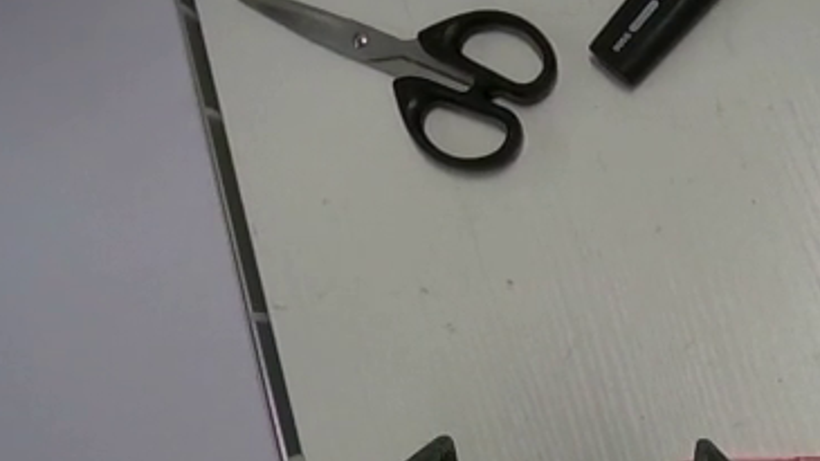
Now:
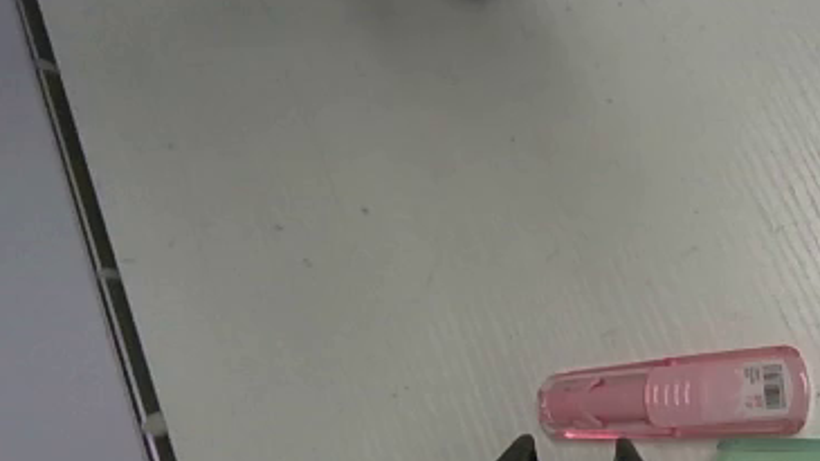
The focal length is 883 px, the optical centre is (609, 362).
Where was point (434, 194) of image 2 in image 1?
[578, 274]
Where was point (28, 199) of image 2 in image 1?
[187, 239]
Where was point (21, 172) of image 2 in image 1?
[182, 213]
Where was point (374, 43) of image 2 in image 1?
[528, 123]
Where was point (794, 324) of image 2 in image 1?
out of view
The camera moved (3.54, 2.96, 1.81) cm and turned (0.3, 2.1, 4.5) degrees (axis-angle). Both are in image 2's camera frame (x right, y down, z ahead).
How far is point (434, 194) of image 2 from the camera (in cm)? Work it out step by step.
Match in image 1: (578, 274)
Lens distortion: small
Corrected for the turn = (578, 274) rotated by (-0.3, -2.1, -4.5) degrees = (539, 282)
Parallax in x = 539 − 434 = 105 px
Pixels from centre = 539 − 609 = -70 px
Depth = (focal length × move right − pixels from centre × move ahead) ÷ parallax = (883 × 3.54 − (-70) × 1.81) ÷ 105 = (3125.82 − (-126.7)) ÷ 105 = 3252.52 ÷ 105 = 31.0 cm
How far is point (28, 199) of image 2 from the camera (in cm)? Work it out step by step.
Match in image 1: (187, 239)
Lens distortion: too large to triangulate
Estimated depth ≈ 34.6 cm
